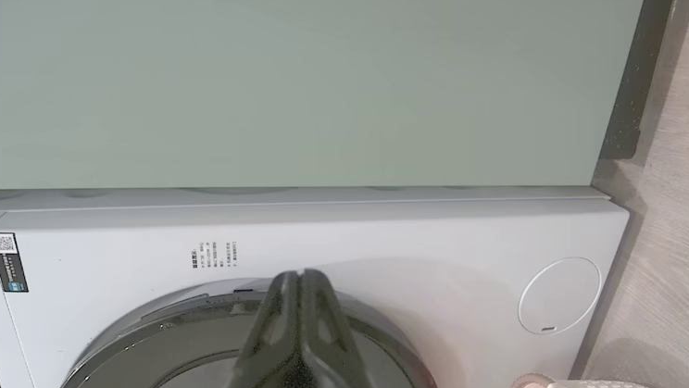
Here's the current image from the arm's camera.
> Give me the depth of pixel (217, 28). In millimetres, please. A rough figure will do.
Around 416 millimeters.
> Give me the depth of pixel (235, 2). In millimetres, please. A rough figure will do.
Around 414 millimeters.
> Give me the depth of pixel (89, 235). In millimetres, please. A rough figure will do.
Around 432 millimeters.
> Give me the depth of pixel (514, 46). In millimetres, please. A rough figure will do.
Around 486 millimeters.
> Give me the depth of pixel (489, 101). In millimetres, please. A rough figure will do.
Around 498 millimeters.
